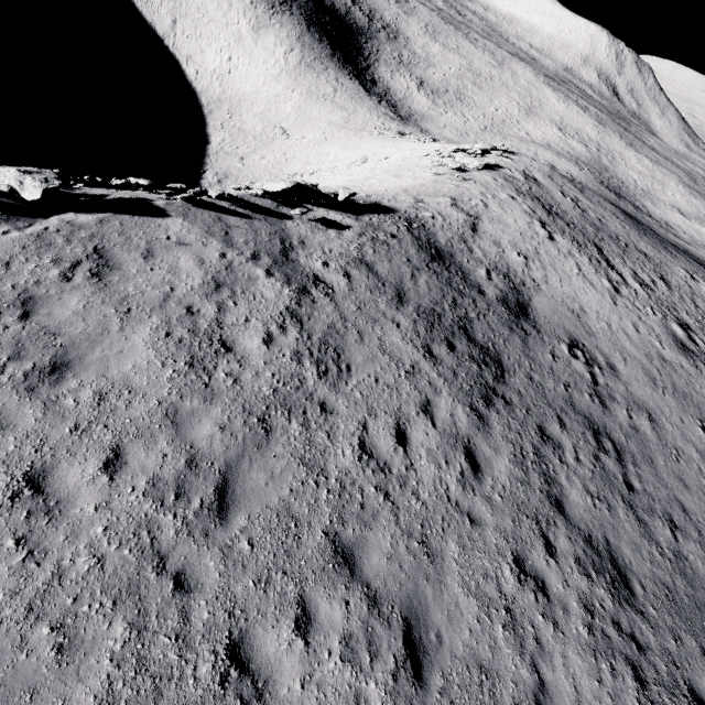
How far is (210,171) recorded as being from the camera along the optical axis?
47.8m

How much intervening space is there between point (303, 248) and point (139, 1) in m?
78.0

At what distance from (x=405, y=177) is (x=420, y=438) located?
2330 cm

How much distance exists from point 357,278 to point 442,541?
8.04 meters

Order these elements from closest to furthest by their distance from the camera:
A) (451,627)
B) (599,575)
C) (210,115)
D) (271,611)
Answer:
(271,611) → (451,627) → (599,575) → (210,115)

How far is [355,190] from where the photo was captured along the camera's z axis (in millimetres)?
20859

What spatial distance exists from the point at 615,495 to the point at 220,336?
11449 mm

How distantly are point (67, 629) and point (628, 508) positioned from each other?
12435 mm

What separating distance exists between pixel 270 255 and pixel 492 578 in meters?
10.5

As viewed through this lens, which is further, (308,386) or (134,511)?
(308,386)

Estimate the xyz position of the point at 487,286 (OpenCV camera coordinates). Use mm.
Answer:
(5584, -2712, 14586)

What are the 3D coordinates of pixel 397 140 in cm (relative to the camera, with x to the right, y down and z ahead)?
(649, -3087, 5131)

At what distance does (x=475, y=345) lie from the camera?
38.8 feet

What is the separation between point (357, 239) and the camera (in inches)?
545

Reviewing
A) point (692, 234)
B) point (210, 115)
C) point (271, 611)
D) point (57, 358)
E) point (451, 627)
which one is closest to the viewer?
point (271, 611)

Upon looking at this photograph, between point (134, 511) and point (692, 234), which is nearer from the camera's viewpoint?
point (134, 511)

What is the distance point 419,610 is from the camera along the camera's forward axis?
248 inches

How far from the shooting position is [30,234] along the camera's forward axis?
27.9 ft

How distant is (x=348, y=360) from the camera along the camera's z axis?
943 centimetres

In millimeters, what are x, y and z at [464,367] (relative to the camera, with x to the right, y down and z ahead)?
(3467, 461, 10930)

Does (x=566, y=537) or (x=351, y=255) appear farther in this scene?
(x=351, y=255)

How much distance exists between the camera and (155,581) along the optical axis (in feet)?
17.4

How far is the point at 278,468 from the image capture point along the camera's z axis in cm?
702
